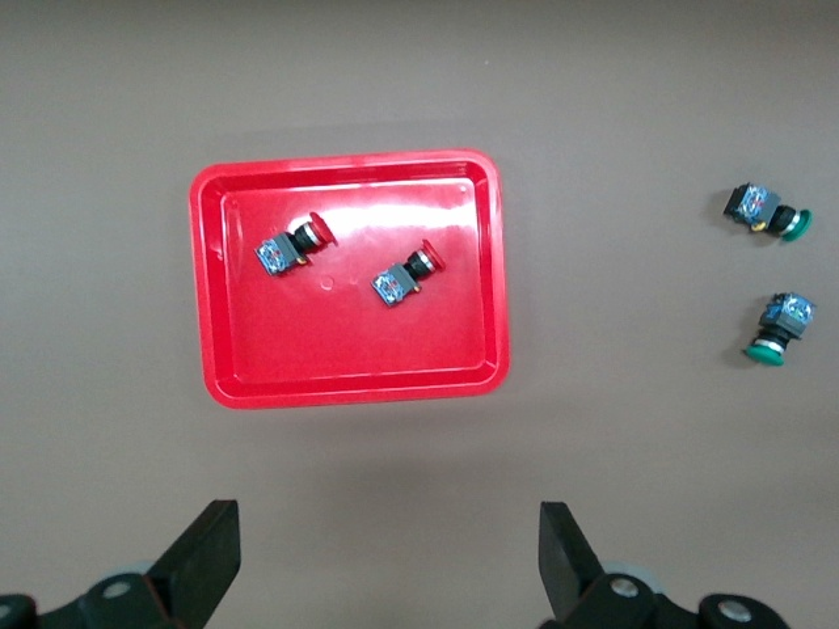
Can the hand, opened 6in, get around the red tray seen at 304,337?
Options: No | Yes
No
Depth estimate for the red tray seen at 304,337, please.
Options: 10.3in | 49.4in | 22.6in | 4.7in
22.6in
